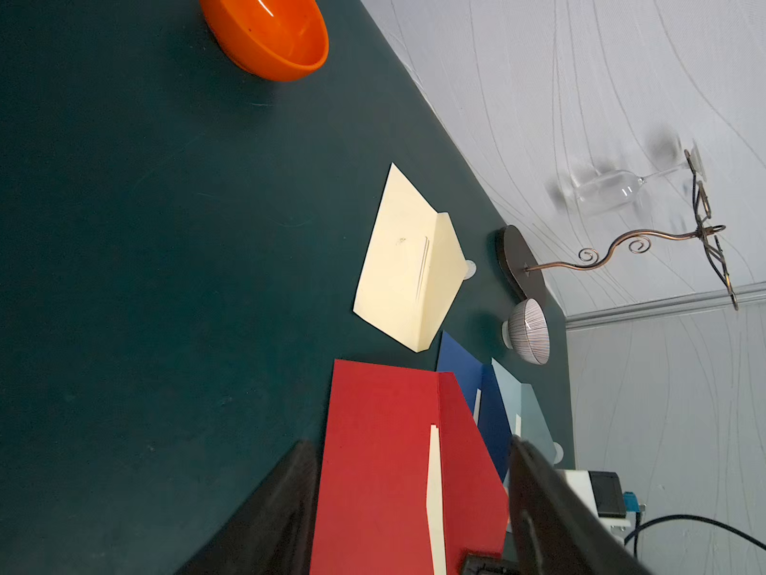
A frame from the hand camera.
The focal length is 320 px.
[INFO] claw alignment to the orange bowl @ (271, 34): 0.141 meters left; 0.146 meters up.
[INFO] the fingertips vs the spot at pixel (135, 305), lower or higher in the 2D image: Lower.
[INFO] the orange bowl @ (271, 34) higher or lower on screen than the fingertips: Higher.
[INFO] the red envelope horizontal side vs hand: Left.
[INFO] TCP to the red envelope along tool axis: 0.176 meters.
